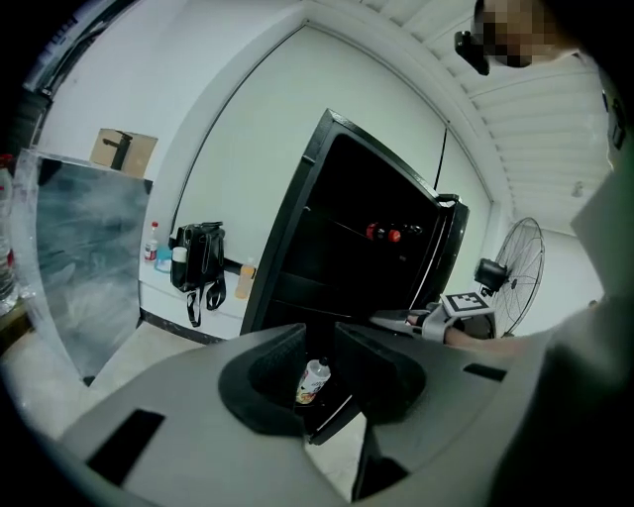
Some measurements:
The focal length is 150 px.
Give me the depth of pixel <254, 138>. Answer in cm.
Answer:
70.7 centimeters
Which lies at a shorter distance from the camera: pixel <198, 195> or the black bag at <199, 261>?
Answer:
the black bag at <199, 261>
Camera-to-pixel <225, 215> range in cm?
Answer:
76.3 centimeters
